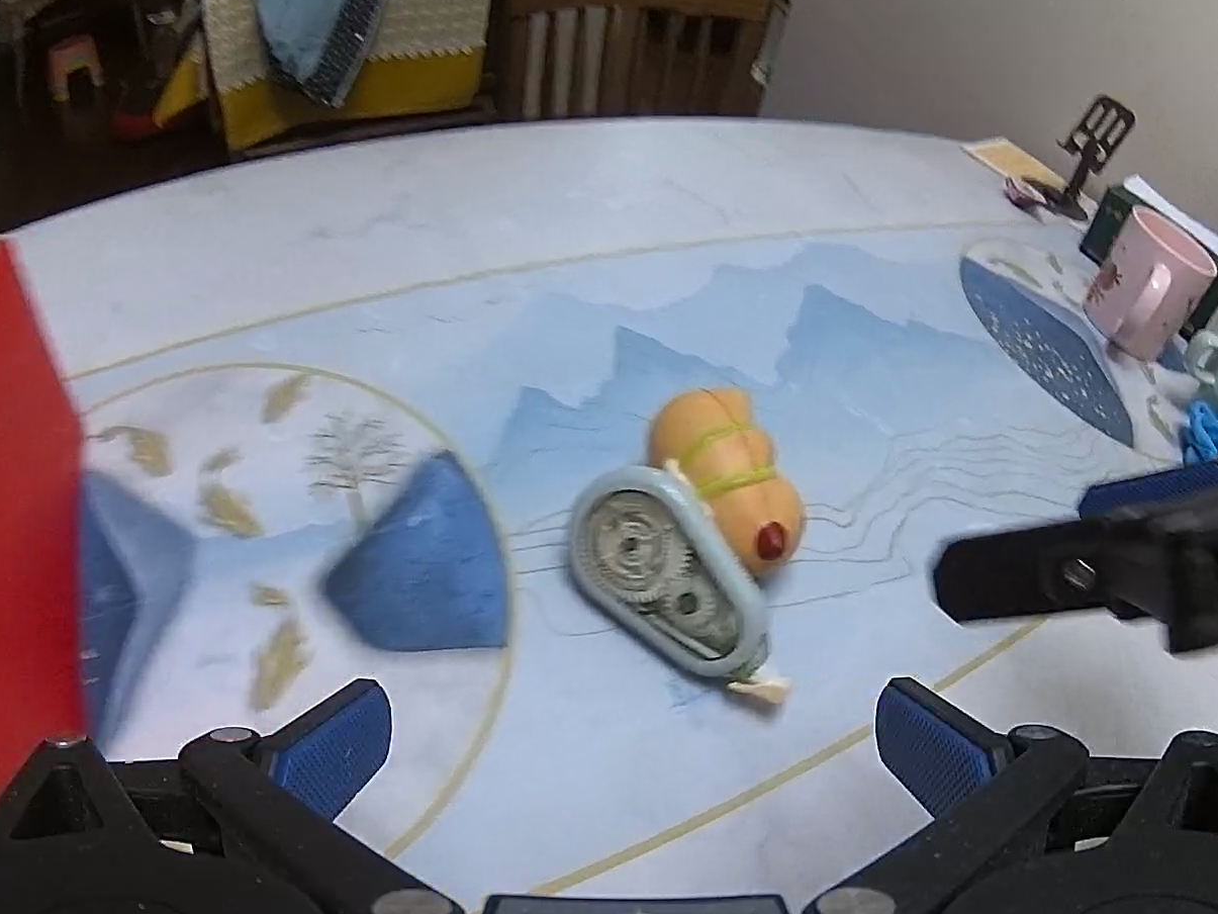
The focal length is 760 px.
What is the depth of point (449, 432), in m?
0.316
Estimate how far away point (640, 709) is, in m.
0.254
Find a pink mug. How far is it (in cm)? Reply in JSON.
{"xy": [1149, 297], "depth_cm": 41.7}
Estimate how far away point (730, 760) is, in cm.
24.7
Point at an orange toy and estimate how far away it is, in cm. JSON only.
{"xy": [730, 479], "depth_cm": 26.9}
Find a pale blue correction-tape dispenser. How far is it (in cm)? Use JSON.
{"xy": [664, 585], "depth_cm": 25.7}
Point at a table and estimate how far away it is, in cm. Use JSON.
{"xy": [543, 216], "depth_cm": 43.4}
